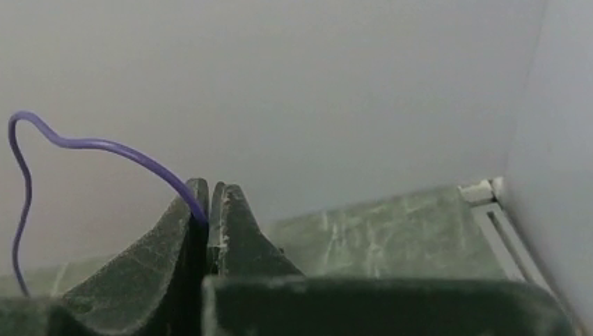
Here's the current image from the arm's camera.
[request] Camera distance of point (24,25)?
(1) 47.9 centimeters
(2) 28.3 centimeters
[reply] 1
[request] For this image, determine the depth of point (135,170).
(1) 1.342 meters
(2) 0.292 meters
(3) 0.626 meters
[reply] 3
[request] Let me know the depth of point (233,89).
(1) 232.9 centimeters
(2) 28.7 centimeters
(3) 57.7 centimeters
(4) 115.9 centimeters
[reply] 3
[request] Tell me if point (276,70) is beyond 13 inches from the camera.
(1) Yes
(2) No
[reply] 1
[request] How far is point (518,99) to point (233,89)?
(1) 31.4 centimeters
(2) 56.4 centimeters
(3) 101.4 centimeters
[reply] 1
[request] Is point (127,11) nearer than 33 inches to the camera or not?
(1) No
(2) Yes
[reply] 2
